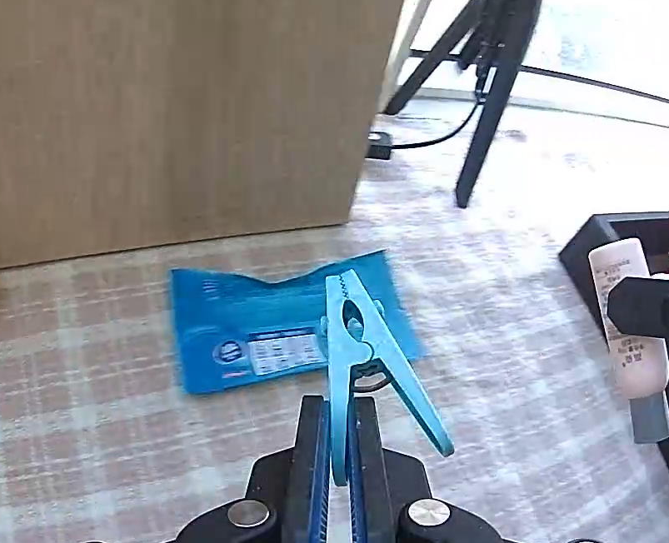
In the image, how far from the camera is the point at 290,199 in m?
0.264

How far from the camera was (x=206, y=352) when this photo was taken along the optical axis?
8.57 inches

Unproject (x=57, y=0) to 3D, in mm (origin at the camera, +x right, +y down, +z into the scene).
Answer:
(-102, -100, 150)

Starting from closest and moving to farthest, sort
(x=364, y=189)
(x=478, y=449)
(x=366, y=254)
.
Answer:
1. (x=478, y=449)
2. (x=366, y=254)
3. (x=364, y=189)

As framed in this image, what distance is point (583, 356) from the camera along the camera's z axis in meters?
0.285

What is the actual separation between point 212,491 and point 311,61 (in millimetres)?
187

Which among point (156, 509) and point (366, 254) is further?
point (366, 254)

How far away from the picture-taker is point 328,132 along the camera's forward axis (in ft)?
0.805

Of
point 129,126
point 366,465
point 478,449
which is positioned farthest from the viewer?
point 478,449

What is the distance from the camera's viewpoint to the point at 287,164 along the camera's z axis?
24.8 cm

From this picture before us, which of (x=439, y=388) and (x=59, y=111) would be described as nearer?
(x=59, y=111)

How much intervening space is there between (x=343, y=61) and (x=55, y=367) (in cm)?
18.7

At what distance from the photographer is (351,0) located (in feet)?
0.658

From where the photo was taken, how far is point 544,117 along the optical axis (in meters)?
0.457

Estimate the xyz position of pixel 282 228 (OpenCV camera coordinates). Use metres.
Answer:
(-0.028, -0.023, 0.274)

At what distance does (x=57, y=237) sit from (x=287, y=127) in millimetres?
122

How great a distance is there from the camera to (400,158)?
34.7 centimetres

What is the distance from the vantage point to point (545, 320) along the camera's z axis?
0.293m

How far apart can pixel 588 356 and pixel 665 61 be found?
1.709 feet

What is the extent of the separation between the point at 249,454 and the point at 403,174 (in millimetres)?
212

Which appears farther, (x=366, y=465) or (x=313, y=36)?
(x=313, y=36)

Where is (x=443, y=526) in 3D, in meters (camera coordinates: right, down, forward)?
(0.015, 0.035, 0.064)

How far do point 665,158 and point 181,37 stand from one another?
0.576 m
